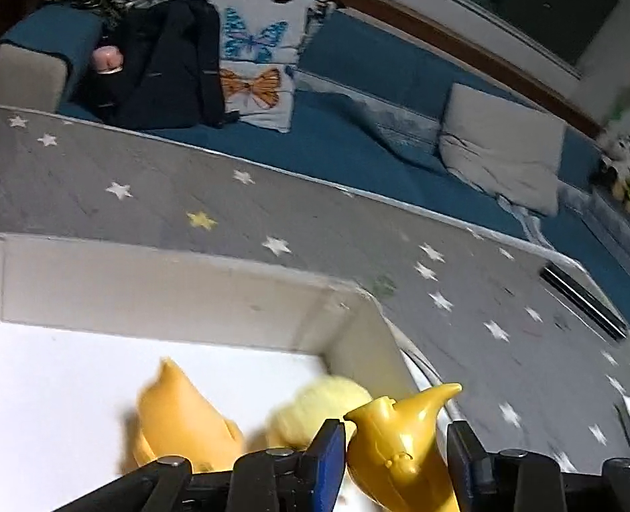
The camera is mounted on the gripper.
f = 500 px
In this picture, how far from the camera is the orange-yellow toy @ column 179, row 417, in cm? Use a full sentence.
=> The orange-yellow toy @ column 179, row 417 is at a depth of 23.4 cm.
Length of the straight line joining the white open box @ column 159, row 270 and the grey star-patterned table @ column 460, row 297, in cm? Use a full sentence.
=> The 3D distance between the white open box @ column 159, row 270 and the grey star-patterned table @ column 460, row 297 comes to 35.4 cm.
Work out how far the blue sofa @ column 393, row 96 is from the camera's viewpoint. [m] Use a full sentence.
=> The z-distance from the camera to the blue sofa @ column 393, row 96 is 1.926 m.
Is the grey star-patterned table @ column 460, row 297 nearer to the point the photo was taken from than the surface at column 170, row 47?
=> yes
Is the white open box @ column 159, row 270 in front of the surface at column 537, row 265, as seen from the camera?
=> yes
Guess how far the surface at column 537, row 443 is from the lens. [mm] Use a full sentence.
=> The camera sees the surface at column 537, row 443 at a depth of 391 mm.
